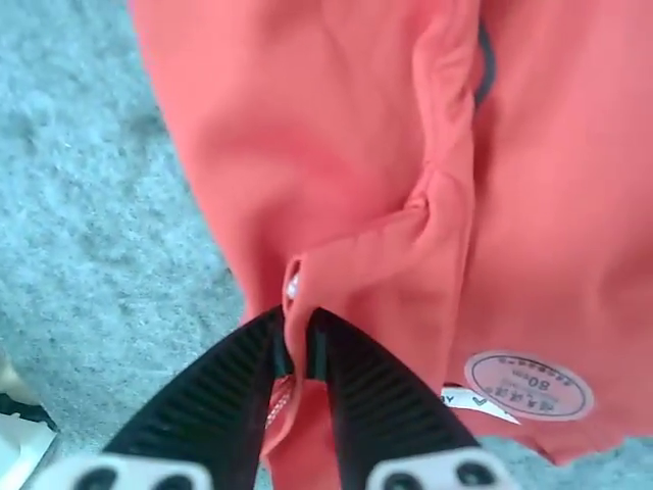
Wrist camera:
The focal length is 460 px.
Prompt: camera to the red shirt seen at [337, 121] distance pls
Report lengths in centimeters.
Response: 11.7

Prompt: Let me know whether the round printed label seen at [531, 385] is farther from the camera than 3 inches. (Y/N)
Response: Y

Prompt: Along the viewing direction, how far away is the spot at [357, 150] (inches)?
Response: 4.7

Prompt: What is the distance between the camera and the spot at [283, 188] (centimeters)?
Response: 12.7

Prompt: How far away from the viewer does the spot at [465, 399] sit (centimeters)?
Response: 15.9

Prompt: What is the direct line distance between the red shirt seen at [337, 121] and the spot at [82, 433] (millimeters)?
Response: 211

